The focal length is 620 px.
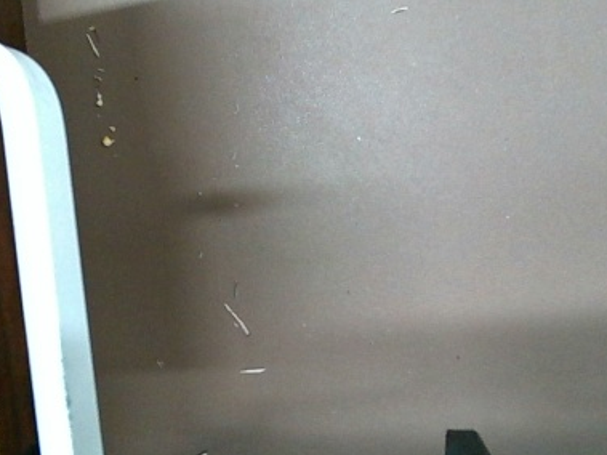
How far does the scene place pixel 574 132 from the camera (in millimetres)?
243

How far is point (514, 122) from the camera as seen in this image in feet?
0.81

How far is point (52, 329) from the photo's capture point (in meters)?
0.13

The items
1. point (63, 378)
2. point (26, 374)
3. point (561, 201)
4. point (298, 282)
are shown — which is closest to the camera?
point (63, 378)

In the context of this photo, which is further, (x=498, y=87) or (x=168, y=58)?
(x=168, y=58)

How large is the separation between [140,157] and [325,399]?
5.29 inches

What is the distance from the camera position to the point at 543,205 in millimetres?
247

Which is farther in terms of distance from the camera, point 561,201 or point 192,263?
point 192,263

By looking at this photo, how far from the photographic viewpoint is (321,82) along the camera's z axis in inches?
10.26

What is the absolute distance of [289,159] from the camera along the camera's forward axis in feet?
0.87

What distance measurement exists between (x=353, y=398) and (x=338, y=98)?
12.7 cm

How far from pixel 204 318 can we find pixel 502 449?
0.14 m

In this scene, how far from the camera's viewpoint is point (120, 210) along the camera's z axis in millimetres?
281

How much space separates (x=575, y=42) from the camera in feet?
0.79

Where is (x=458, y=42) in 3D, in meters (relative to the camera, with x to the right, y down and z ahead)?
(0.063, -0.075, 0.249)

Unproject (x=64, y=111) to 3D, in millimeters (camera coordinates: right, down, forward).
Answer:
(-110, -54, 284)

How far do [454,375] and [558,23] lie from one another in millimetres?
148

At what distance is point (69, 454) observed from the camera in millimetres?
128

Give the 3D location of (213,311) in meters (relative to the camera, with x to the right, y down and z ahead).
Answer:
(-0.040, 0.037, 0.276)

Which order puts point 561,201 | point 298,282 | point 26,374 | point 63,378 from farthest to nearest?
point 298,282, point 561,201, point 26,374, point 63,378

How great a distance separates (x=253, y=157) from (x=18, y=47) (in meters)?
0.12

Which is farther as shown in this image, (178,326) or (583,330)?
(178,326)

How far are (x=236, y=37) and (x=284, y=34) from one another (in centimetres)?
2.1
